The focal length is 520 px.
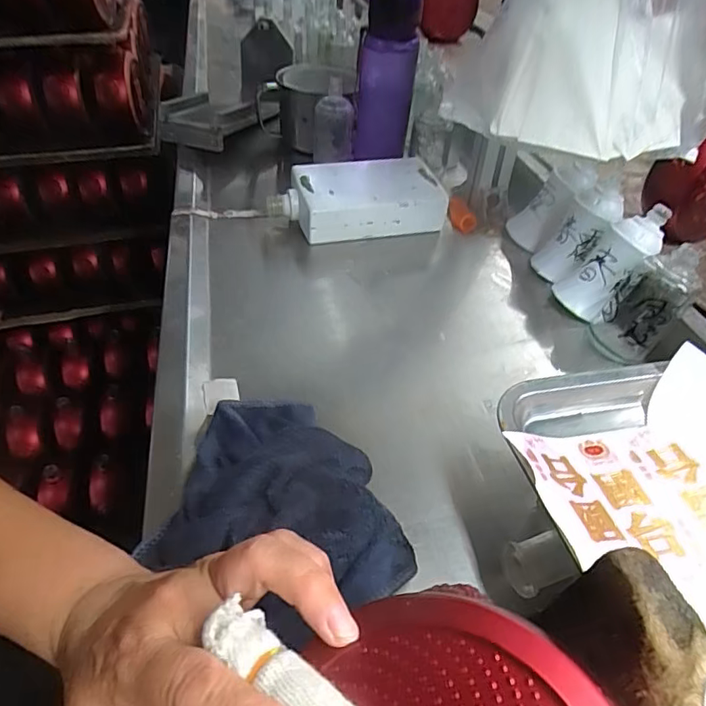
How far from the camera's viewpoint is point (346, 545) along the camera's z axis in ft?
0.963

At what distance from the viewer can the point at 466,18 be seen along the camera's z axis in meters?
1.276

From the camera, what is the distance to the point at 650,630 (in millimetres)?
183

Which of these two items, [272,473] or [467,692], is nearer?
[467,692]

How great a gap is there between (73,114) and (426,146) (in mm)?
655

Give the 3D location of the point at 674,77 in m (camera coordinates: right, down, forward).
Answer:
(0.256, -0.220, 0.419)

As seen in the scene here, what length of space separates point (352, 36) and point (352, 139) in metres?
0.374

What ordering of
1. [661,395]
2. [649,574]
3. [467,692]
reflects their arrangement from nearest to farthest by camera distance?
[467,692] → [649,574] → [661,395]

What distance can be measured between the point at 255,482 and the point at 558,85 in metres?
0.402

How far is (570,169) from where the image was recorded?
58.4 cm

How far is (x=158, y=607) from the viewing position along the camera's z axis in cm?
19.2

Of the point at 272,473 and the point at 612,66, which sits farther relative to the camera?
the point at 612,66

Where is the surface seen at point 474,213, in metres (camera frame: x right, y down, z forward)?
(0.165, -0.189, 0.706)

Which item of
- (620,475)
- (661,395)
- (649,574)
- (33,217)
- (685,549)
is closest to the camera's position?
(649,574)

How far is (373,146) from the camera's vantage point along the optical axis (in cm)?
84.2

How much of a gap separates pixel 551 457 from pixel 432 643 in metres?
0.171

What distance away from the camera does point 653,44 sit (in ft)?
1.303

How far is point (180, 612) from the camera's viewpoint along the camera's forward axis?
0.627 feet

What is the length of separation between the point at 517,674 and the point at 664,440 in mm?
247

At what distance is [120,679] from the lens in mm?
176

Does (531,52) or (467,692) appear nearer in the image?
(467,692)

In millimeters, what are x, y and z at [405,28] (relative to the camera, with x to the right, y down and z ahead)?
(67, -409, 660)

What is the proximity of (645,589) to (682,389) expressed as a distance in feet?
0.773
